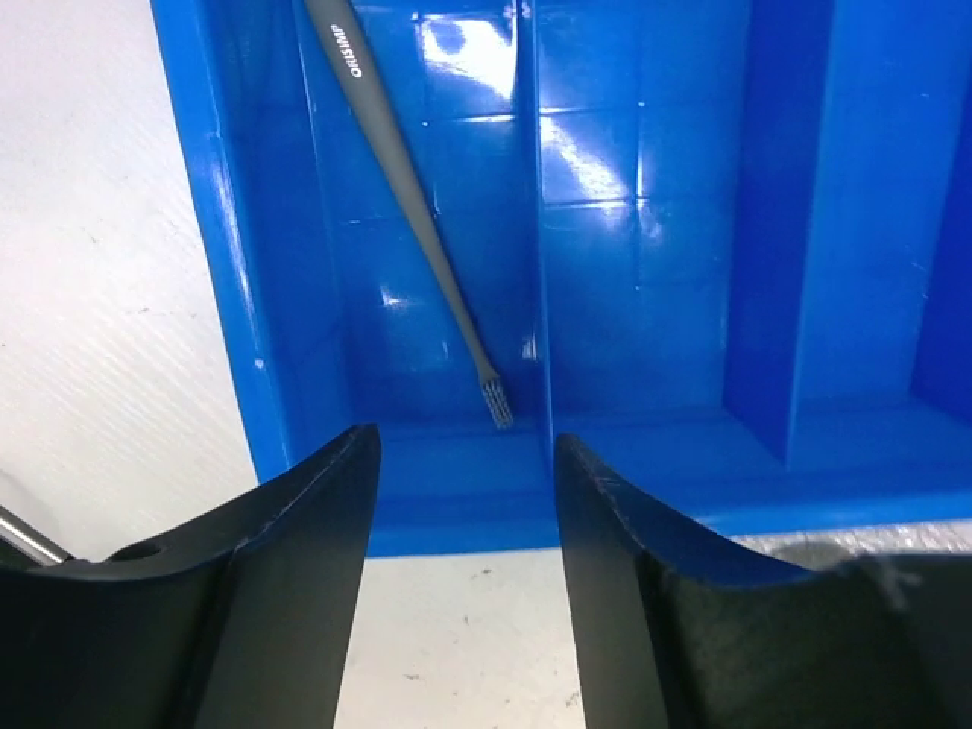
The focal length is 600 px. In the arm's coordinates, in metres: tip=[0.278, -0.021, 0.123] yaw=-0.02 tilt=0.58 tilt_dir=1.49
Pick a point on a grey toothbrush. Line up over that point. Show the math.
Grey toothbrush: at (366, 82)
Where the gripper would land: (463, 337)
Error right in the image ≈ -0.034 m
Error up in the image ≈ 0.094 m
Image right, in the arm's axes = (cos(yaw), sin(yaw)) = (cos(-0.02), sin(-0.02)) = (1.000, -0.020)
Image up, in the arm's axes = (-sin(yaw), cos(yaw)) = (0.020, 1.000)
Move = error right · image right + error up · image up = -0.034 · (1.000, -0.020) + 0.094 · (0.020, 1.000) = (-0.032, 0.095) m
New position = tip + move = (0.278, -0.021) + (-0.032, 0.095) = (0.246, 0.074) m
Distance to move = √((-0.032)² + 0.095²) = 0.100 m
Lined up before the move (within 0.02 m)? 0.100 ≥ 0.02, so no
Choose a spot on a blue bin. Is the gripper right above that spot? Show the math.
Blue bin: at (703, 201)
Where the gripper would land: (463, 337)
Error right in the image ≈ 0.094 m
Error up in the image ≈ 0.055 m
Image right, in the arm's axes = (cos(yaw), sin(yaw)) = (cos(-0.02), sin(-0.02)) = (1.000, -0.020)
Image up, in the arm's axes = (-sin(yaw), cos(yaw)) = (0.020, 1.000)
Move = error right · image right + error up · image up = 0.094 · (1.000, -0.020) + 0.055 · (0.020, 1.000) = (0.095, 0.053) m
New position = tip + move = (0.278, -0.021) + (0.095, 0.053) = (0.373, 0.032) m
Distance to move = √(0.095² + 0.053²) = 0.109 m
Lined up (within 0.02 m)? 0.109 ≥ 0.02, so no
